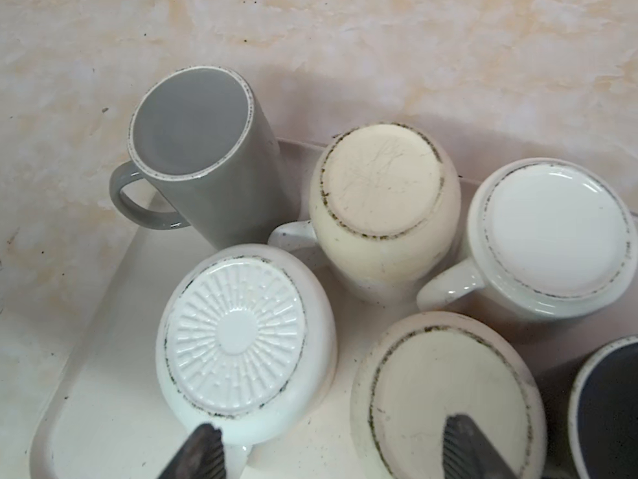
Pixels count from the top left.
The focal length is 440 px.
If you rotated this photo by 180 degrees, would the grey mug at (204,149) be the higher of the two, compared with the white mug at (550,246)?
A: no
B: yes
A: no

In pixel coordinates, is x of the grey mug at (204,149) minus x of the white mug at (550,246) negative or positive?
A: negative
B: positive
A: negative

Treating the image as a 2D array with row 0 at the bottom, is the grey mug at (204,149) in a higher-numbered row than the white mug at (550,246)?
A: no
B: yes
B: yes

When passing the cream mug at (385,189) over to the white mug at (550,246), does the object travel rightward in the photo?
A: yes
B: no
A: yes

